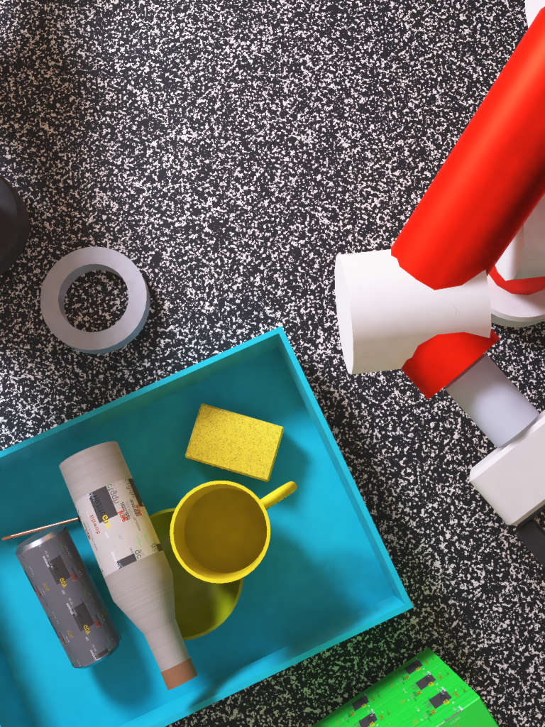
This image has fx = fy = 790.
(1) How long would a straight line from the mug at pixel (223, 529) to the can at pixel (69, 596) be? I need it in centimetres. Format: JSON
Solution: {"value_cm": 15.9}
(2) How far is the bottle at pixel (128, 552) from where the picture was taken? I need it in centimetres. Format: JSON
Solution: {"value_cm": 72.1}
(3) Distance from pixel (8, 634) to the bottle at pixel (128, 552)? I need it in centimetres. Format: JSON
Solution: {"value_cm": 19.7}
(4) Checking: how far is pixel (261, 359) from my camera right now? I need it in centimetres. Format: JSON
Solution: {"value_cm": 85.8}
(5) Depth reading at the can at pixel (69, 596)? I need it in centimetres. Format: JSON
Solution: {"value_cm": 75.3}
(6) What's the depth to the mug at pixel (223, 529)? I need it in centimetres. Format: JSON
Solution: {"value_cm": 77.9}
(7) Quick sanity check: pixel (226, 687) more than 60 cm out from the camera? Format: JSON
Solution: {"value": true}
